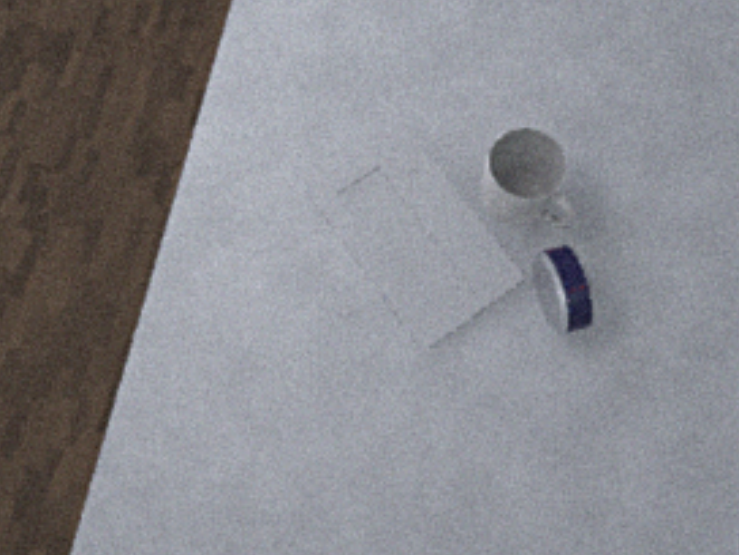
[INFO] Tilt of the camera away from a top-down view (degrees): 16°
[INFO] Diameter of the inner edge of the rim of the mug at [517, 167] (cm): 8 centimetres
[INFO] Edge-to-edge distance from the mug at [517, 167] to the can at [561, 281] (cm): 2 centimetres
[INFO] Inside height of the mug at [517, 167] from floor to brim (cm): 9 centimetres
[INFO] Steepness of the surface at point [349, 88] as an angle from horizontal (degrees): 0°
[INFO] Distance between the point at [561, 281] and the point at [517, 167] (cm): 17 centimetres
